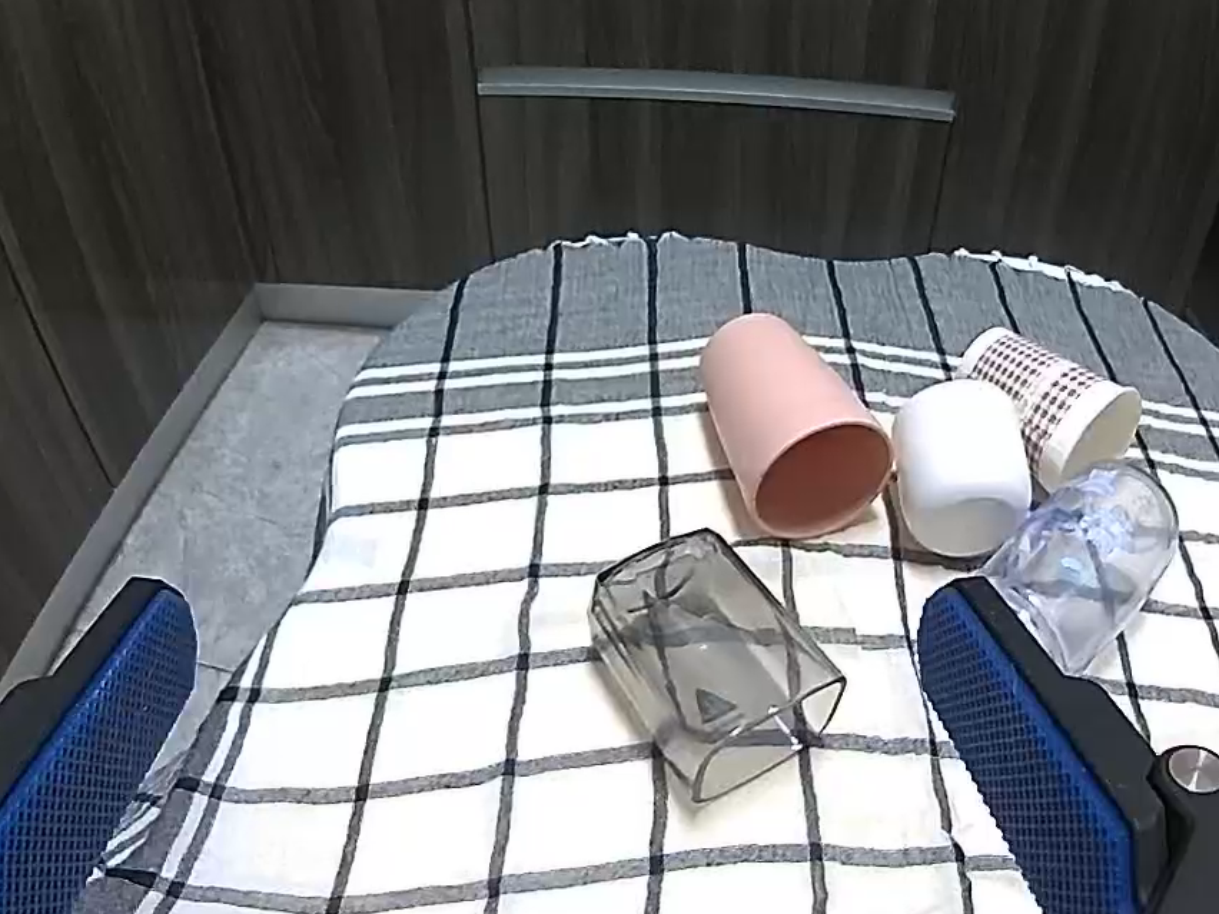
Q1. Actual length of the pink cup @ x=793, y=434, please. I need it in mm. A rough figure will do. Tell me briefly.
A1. I'd put the pink cup @ x=793, y=434 at 118 mm.

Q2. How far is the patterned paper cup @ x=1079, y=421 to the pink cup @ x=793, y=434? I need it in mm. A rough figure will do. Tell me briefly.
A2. It's about 152 mm.

